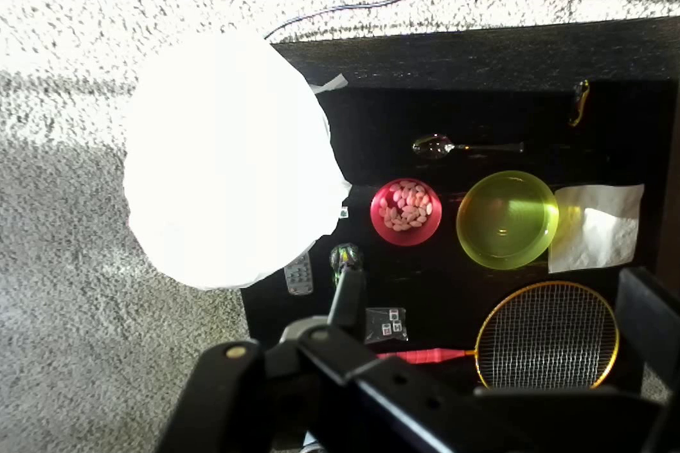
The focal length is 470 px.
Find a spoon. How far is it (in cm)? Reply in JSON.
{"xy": [468, 146], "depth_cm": 81.5}
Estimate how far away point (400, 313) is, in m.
0.910
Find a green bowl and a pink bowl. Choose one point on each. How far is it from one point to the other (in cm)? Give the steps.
Green bowl: at (503, 221), depth: about 85.7 cm
Pink bowl: at (403, 241), depth: about 84.4 cm
Difference across the image: about 18.6 cm
Depth difference = 85.7 - 84.4 = 1.3 cm
Total distance = sqrt(difference across the image^2 + depth difference^2) = sqrt(18.6^2 + 1.3^2) = 18.6 cm
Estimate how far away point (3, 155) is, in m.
0.919
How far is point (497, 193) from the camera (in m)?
0.840
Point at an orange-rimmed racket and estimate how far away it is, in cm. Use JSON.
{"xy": [545, 337], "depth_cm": 94.8}
